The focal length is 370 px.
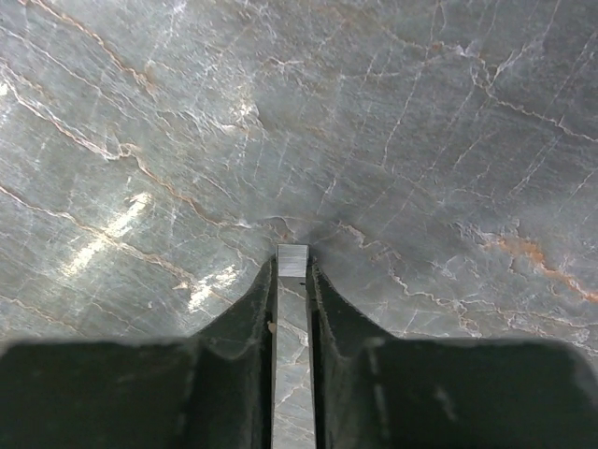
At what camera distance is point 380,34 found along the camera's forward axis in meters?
0.099

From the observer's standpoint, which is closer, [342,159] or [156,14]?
[156,14]

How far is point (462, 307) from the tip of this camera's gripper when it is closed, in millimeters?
79

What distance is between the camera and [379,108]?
0.363ft

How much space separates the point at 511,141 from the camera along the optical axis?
11.5 cm

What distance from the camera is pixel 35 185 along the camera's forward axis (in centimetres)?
13.3

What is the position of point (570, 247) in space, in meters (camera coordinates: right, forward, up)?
(0.105, 0.139, -0.009)

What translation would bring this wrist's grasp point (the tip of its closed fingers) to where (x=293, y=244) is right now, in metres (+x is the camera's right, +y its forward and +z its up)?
(0.001, -0.006, 0.011)

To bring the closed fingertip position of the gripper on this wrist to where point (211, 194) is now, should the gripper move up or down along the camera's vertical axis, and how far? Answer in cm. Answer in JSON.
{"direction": "up", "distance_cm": 2.9}

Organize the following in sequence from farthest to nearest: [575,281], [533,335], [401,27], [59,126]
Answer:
1. [533,335]
2. [575,281]
3. [59,126]
4. [401,27]

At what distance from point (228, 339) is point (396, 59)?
8.6 centimetres

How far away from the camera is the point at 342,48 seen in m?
0.101

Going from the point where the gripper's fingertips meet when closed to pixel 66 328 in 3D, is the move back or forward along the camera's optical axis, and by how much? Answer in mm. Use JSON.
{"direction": "forward", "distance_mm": 34}

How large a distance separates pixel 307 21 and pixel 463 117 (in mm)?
55

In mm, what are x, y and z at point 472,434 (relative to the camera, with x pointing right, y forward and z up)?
(14, 29, -17)

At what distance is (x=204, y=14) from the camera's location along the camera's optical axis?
9.8cm

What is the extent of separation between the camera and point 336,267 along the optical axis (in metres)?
0.150

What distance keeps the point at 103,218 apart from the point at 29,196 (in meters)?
0.027

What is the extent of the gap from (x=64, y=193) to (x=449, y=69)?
138mm

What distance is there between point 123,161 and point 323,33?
0.257ft

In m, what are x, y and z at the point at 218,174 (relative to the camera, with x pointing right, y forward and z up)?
(-0.027, 0.127, 0.018)

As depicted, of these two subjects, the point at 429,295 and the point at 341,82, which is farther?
the point at 429,295

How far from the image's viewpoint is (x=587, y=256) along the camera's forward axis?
14.1cm

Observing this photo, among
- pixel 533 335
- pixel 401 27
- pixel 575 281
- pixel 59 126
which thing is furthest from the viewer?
pixel 533 335

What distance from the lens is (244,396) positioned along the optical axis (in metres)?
0.053

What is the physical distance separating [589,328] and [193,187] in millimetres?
185
